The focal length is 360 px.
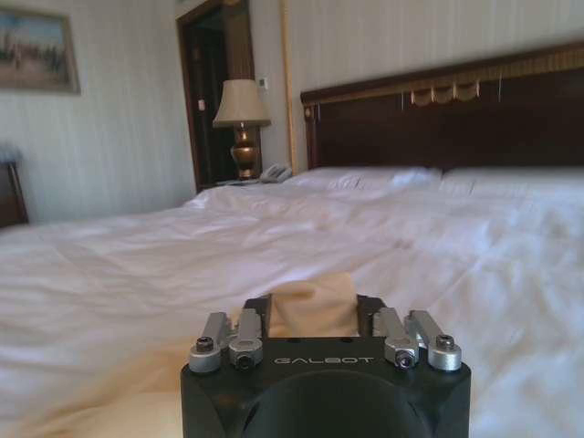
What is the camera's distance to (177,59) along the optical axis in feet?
11.903

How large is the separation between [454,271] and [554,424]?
0.352 metres

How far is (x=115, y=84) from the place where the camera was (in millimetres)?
3261

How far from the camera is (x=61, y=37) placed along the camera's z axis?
293.9 cm

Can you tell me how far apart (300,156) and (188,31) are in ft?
6.468

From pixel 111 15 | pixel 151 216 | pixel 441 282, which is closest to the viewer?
pixel 441 282

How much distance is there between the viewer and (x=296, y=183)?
201.9cm

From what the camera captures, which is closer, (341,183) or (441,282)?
(441,282)

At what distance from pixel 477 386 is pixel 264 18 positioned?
9.418ft

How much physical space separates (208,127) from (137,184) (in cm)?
93.6

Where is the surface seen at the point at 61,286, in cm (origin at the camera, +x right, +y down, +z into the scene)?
(-47.7, 12.9, 73.3)

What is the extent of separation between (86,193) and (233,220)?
2.529 meters

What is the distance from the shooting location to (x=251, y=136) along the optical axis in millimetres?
2793

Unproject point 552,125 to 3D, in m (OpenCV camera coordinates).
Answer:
(1.077, -0.411, 1.489)

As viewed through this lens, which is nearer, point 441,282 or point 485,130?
point 441,282

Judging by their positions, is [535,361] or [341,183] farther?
[341,183]

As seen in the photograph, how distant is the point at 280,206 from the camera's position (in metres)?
1.301

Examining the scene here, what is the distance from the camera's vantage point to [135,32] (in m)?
3.322

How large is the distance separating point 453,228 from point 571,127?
3.444 feet

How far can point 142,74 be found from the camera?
341.1cm

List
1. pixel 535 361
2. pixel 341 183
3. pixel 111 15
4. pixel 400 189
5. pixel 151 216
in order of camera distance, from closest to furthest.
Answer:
pixel 535 361, pixel 400 189, pixel 151 216, pixel 341 183, pixel 111 15

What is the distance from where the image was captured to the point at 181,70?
3.662 m

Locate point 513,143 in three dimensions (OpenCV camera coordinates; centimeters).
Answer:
(98.6, -36.1, 160.8)
